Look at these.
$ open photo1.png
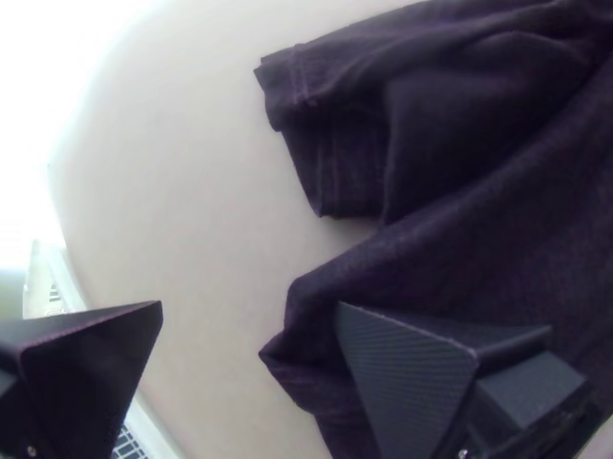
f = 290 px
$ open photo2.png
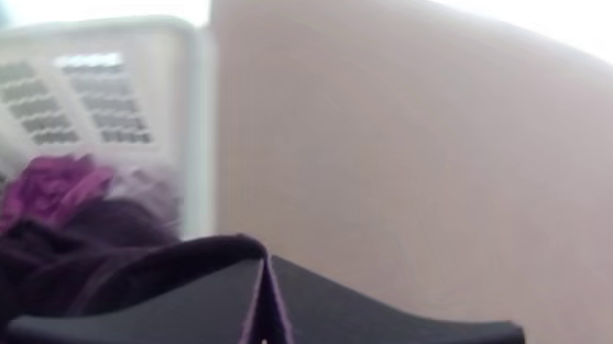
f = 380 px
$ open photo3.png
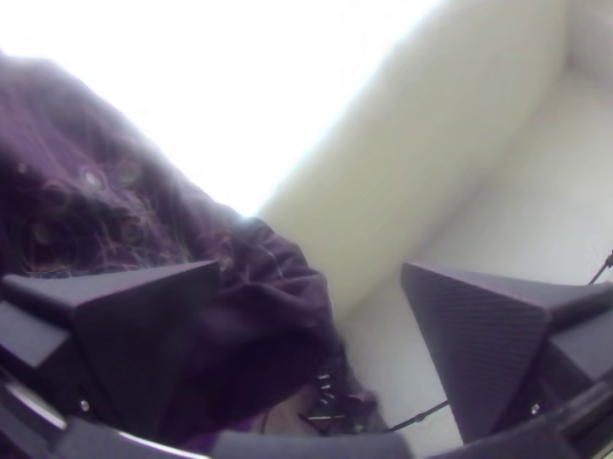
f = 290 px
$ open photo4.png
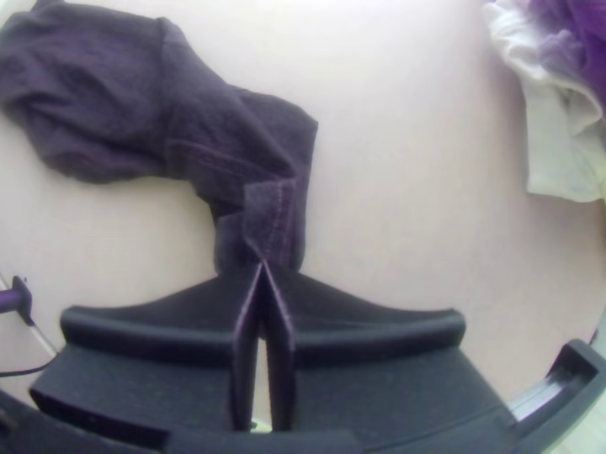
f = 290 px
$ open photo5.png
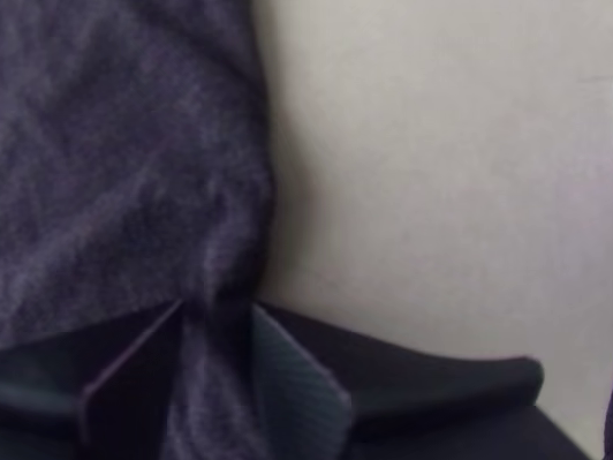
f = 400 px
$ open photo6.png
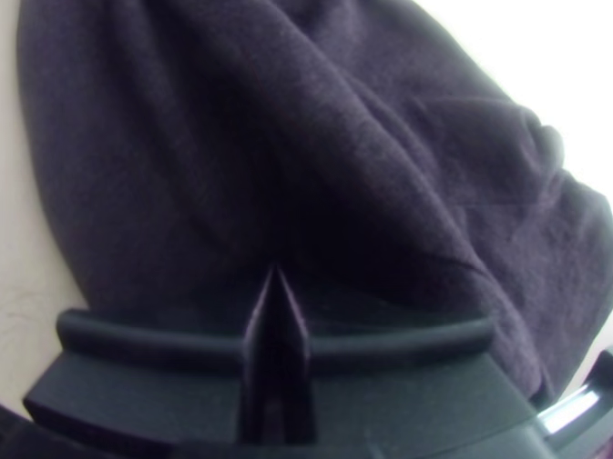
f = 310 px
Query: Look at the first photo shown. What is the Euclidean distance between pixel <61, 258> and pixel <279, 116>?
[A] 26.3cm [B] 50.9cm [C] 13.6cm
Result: [A]
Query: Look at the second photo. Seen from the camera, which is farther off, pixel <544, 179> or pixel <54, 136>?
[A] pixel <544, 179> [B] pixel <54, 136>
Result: [B]
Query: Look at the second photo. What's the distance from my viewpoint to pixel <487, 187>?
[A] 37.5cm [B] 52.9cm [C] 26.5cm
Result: [A]
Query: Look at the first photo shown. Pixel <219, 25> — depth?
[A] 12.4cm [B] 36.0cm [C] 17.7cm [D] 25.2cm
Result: [C]
